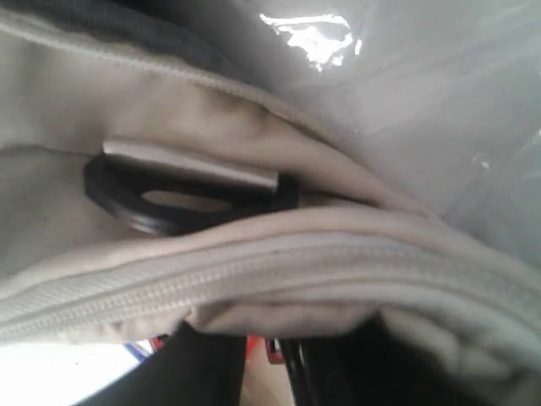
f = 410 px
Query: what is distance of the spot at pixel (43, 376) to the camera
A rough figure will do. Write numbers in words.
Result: twenty-seven centimetres
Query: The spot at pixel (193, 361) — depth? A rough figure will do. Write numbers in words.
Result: seven centimetres
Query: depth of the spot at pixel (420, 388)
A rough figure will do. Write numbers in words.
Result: six centimetres
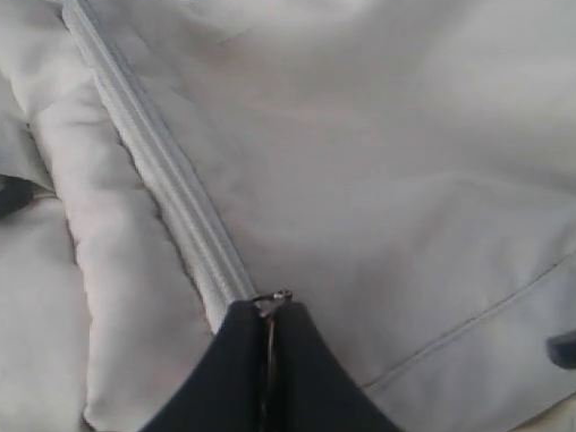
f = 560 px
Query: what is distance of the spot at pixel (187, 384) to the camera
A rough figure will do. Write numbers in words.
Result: eight centimetres
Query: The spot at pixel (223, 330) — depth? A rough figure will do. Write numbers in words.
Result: ten centimetres
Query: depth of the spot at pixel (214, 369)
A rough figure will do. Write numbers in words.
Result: nine centimetres
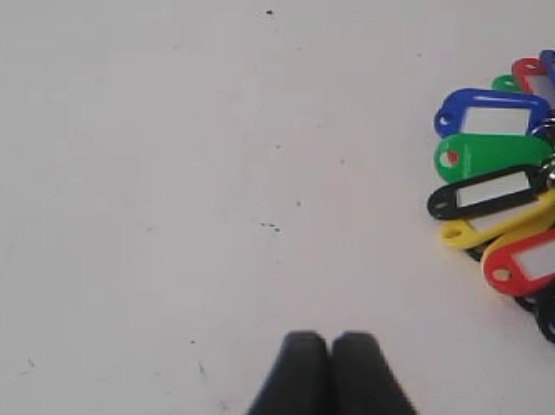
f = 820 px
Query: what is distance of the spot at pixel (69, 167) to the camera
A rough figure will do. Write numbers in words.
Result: thirty-six centimetres
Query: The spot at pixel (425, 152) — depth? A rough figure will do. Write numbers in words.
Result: thirty-four centimetres
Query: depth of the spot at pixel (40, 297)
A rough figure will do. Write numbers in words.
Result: thirty-one centimetres
